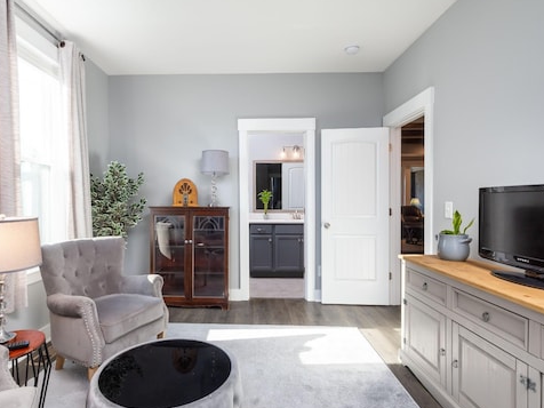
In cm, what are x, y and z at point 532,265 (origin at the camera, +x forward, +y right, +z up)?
(160, 126, -30)

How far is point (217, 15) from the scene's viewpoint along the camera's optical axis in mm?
2576

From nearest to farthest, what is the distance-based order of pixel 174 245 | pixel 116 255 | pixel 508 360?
pixel 508 360
pixel 116 255
pixel 174 245

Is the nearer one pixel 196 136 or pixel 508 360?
pixel 508 360

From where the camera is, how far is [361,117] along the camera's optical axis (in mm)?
3882

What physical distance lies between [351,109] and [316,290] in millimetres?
2271

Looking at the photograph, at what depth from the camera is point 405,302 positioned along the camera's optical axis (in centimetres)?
232

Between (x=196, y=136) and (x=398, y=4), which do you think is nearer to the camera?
(x=398, y=4)

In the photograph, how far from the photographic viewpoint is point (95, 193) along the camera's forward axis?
126 inches

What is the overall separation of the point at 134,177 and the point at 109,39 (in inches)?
60.3

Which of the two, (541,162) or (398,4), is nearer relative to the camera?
(541,162)

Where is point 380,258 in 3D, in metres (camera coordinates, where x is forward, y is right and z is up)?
(3.68, 1.24, -0.64)

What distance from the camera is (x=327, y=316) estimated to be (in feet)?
10.9

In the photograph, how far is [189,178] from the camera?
12.4 ft

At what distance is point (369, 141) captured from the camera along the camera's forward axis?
3683 millimetres

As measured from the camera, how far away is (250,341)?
8.66 ft

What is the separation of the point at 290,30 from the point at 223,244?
2.25m

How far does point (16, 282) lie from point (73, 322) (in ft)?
1.78

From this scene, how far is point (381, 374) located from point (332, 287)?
59.4 inches

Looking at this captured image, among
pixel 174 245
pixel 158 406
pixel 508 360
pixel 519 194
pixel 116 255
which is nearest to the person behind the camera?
pixel 158 406

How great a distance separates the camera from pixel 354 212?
145 inches

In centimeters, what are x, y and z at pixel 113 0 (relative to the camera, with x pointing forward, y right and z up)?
(233, -124, 158)

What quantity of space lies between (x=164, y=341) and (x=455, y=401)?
1.65 metres
